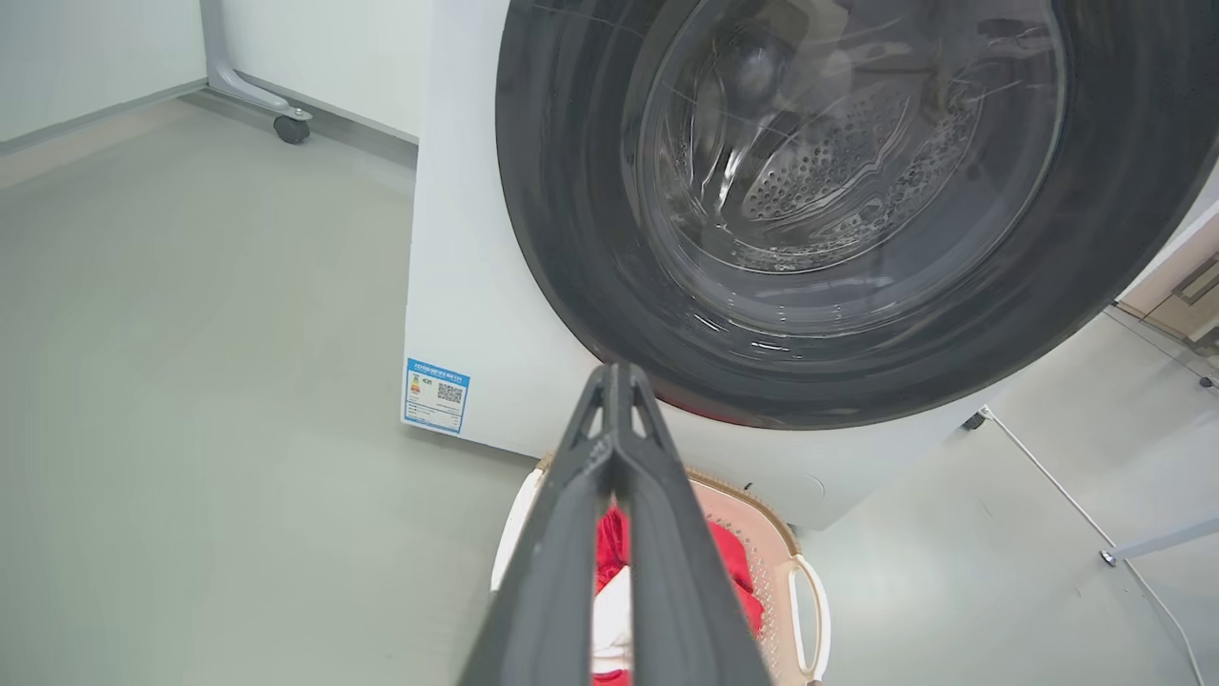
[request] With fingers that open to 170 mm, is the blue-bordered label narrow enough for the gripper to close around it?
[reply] Yes.
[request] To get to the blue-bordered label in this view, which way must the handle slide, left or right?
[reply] Left.
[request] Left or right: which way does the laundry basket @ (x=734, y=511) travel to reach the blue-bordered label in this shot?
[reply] Left.
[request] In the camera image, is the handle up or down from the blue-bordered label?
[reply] Down.
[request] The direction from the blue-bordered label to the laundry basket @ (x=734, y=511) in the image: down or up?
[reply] Down.
